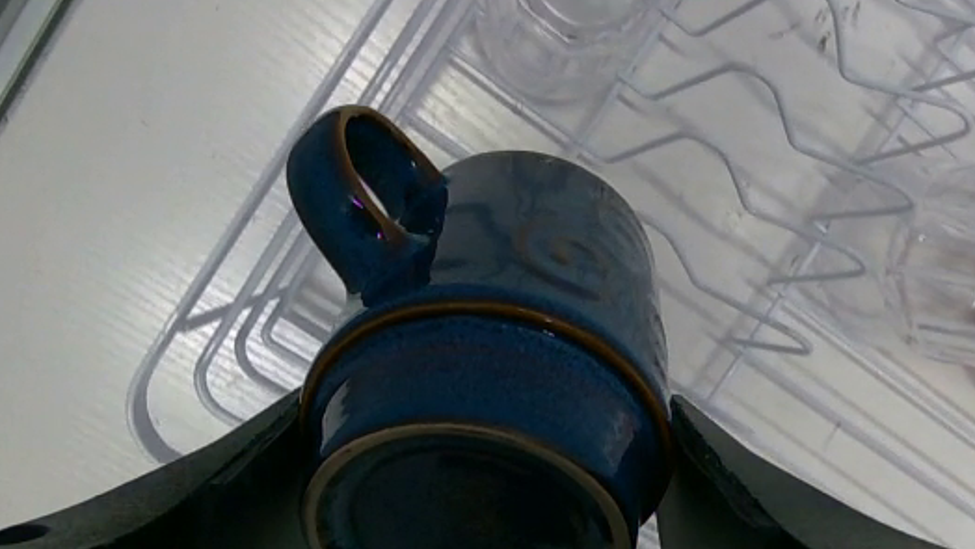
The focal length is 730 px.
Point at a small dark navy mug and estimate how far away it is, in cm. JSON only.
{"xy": [484, 399], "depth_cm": 10.0}
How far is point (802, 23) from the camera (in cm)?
31.1
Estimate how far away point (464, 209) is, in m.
0.13
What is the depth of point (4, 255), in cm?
28.4
